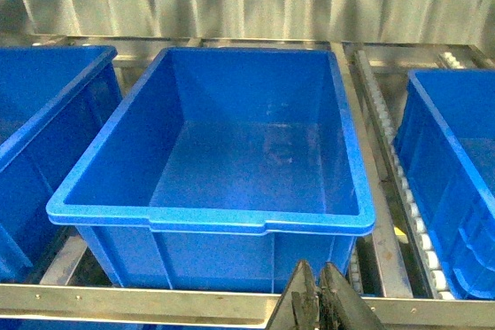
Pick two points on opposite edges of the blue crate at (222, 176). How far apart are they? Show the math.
Real size: about 35.2 cm
Edge pixels: (76, 165), (364, 173)
Size in the image = sqrt((364 - 76)^2 + (173 - 165)^2) = 288 px
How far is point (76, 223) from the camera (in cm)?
37.4
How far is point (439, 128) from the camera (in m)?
0.55
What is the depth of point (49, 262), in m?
0.51
